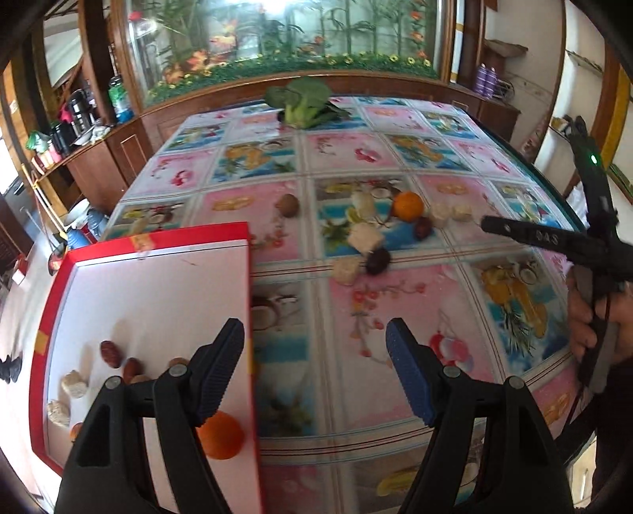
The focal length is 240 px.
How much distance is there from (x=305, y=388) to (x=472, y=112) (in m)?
1.638

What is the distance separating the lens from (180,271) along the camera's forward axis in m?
0.209

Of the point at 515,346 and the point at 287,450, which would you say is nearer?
the point at 287,450

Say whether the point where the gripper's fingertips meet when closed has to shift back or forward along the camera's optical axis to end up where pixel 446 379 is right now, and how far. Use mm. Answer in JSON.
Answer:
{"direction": "back", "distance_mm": 64}

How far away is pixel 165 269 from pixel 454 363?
27.0 centimetres

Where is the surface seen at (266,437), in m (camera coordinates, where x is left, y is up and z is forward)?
(0.031, -0.118, 0.130)

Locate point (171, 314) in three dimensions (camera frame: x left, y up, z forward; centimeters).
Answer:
(12.2, -4.6, 18.0)

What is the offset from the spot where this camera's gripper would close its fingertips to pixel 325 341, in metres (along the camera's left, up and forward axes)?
(-0.009, -0.025, 0.043)

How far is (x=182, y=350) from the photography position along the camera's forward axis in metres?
0.161

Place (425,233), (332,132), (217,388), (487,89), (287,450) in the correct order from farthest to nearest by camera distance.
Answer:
(487,89) > (332,132) > (425,233) > (287,450) > (217,388)

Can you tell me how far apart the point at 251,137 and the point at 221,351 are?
0.413 meters

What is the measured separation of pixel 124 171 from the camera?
102.1cm

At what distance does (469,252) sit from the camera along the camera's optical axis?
0.219 metres

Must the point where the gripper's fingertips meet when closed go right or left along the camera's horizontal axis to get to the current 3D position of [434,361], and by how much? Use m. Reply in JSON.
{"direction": "right", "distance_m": 0.045}

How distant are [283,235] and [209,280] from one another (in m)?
0.085

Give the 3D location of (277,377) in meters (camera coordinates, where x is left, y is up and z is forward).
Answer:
(0.026, -0.083, 0.157)

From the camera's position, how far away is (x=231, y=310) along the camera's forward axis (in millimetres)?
185

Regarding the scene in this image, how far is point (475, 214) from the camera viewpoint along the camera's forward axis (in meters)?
0.255

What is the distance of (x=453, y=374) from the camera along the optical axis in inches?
2.69

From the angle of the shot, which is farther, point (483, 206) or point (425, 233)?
point (483, 206)

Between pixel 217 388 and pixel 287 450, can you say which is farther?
pixel 287 450

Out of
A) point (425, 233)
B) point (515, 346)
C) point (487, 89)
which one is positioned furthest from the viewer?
point (487, 89)

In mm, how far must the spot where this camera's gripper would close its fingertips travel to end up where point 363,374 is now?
63

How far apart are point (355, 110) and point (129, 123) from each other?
4.090ft

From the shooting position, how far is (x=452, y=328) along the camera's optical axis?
17.2cm

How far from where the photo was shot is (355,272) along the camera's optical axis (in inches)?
7.71

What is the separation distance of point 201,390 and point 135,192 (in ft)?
1.227
